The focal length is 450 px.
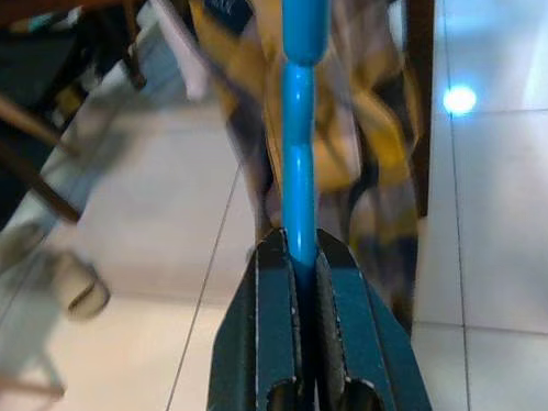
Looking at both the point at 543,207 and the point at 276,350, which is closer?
the point at 276,350

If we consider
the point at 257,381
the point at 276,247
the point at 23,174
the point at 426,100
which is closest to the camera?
the point at 257,381

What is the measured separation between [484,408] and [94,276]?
2.824 ft

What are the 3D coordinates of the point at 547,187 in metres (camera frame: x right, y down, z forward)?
(0.540, -0.036, 0.885)

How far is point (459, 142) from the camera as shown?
994 millimetres

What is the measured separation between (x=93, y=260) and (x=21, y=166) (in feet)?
0.953

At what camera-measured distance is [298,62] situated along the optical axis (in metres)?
0.095

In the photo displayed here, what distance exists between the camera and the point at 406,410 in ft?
0.208

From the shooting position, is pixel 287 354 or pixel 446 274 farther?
pixel 446 274

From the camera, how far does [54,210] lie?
3.799 ft

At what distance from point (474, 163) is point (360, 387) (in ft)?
3.246

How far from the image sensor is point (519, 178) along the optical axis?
35.81 inches

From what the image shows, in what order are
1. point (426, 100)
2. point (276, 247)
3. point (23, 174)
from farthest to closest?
point (23, 174)
point (426, 100)
point (276, 247)

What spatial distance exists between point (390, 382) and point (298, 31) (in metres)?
0.067

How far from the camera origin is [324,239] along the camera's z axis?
0.096 metres

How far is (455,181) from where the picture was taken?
947 mm

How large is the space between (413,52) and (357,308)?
0.624m

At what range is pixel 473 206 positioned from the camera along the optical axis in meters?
0.907

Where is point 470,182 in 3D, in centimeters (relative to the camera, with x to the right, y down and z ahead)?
(41.2, -4.8, 93.5)

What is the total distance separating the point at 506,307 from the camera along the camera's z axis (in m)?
0.803

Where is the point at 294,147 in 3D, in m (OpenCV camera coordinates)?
(0.005, -0.013, 0.100)

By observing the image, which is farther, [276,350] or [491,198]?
[491,198]

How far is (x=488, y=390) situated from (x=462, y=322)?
0.113 meters
